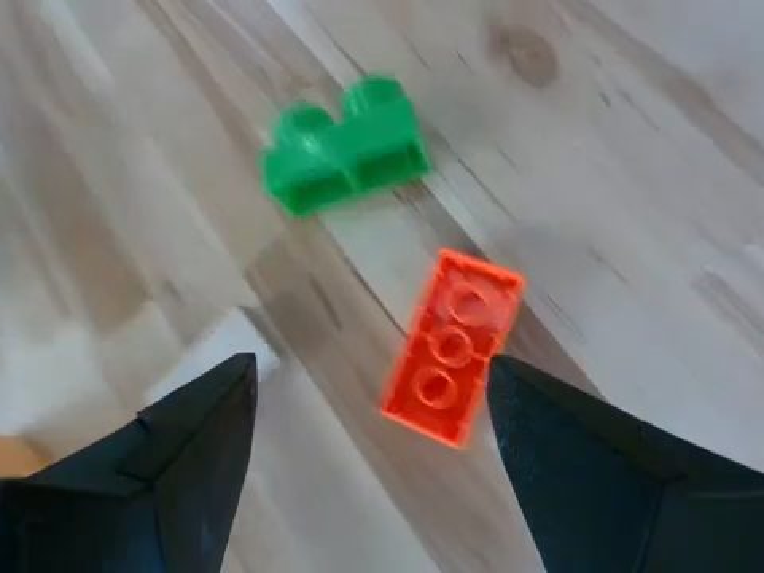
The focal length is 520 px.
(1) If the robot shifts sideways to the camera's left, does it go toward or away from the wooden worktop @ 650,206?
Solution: away from
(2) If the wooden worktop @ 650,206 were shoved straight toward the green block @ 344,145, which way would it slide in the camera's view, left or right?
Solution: left
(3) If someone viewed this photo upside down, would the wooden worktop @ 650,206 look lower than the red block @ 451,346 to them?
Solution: yes
